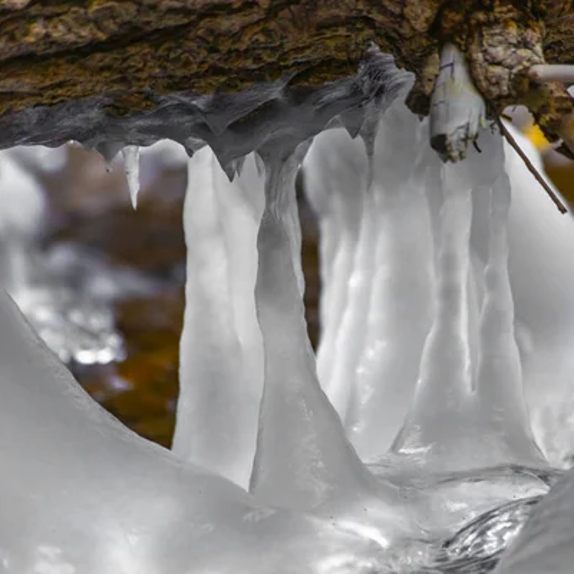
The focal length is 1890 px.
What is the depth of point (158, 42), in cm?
105.8
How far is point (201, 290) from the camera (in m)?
1.346
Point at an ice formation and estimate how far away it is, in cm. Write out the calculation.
Pixel: (471, 333)
Edges: (465, 468), (480, 132)
Size in the image = √((480 - 465)² + (468 - 132)²) = 336 px
Real size ≈ 23.6 cm
Distance = focal length × real size / size in the image = 1890 × 23.6 / 336 = 132.8 cm
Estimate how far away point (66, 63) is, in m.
1.055
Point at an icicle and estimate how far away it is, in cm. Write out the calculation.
Pixel: (395, 284)
Edges: (380, 454), (403, 104)
Size in the image = √((403 - 380)² + (454 - 104)²) = 351 px
Real size ≈ 26.4 cm
Distance = focal length × real size / size in the image = 1890 × 26.4 / 351 = 142.2 cm
